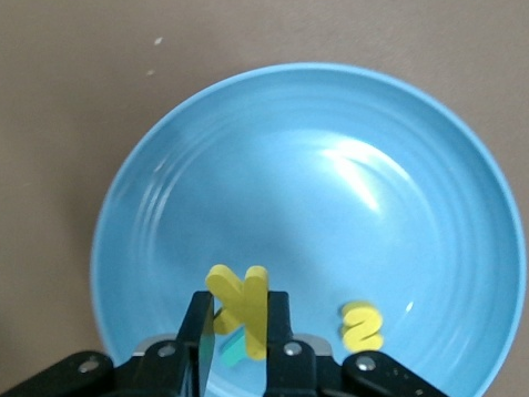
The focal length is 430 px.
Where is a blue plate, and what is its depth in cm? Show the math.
Location: (325, 174)
Edge pixels: (107, 198), (525, 251)
Apparent span = sqrt((525 - 107)^2 + (251 - 198)^2) = 421 px
Physical span ≈ 18.8 cm
Distance from the camera = focal length * physical span / apparent span = 430 * 18.8 / 421 = 19.2 cm
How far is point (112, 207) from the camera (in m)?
0.190
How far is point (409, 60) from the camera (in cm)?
21.0
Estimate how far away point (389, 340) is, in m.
0.219
